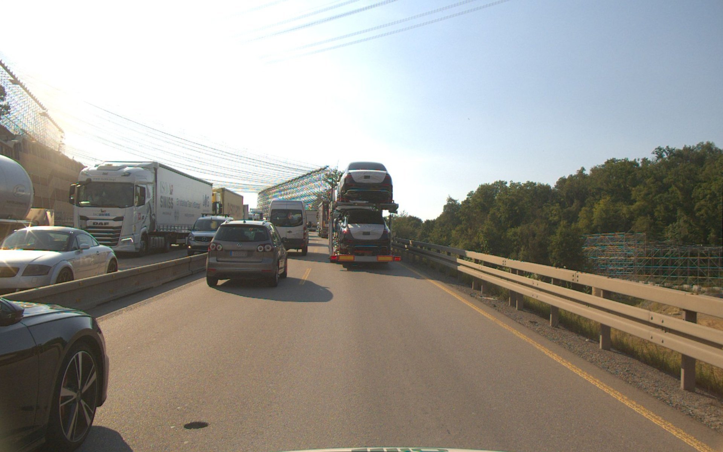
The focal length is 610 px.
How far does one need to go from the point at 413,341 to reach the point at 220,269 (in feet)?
23.8

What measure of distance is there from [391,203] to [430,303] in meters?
9.57

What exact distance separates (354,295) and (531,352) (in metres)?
6.38

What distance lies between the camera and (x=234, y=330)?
884 cm

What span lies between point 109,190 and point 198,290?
15.2 metres

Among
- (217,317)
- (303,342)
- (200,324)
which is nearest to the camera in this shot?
(303,342)

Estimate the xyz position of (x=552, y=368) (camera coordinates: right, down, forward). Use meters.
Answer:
(2.05, 1.54, 6.71)

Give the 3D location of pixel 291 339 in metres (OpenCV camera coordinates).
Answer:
(-1.02, 1.51, 8.20)

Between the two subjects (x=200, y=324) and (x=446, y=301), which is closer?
(x=200, y=324)

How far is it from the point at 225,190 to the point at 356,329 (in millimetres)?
39502

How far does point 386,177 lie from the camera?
21.3 metres

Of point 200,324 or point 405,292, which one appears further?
point 405,292

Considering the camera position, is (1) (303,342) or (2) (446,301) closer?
(1) (303,342)

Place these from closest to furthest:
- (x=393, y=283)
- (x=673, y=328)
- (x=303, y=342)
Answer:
(x=673, y=328) → (x=303, y=342) → (x=393, y=283)

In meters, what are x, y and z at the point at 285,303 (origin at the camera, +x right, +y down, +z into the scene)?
(-1.61, 1.53, 12.03)

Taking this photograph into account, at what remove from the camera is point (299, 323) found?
31.3ft

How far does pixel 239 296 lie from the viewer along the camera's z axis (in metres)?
13.0

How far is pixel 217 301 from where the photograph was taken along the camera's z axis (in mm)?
11953

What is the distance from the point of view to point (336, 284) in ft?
52.2

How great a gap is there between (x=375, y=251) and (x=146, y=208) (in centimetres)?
1037

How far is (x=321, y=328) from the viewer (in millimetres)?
9229

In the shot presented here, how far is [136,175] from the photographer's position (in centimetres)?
2501

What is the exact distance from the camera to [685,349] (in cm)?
581
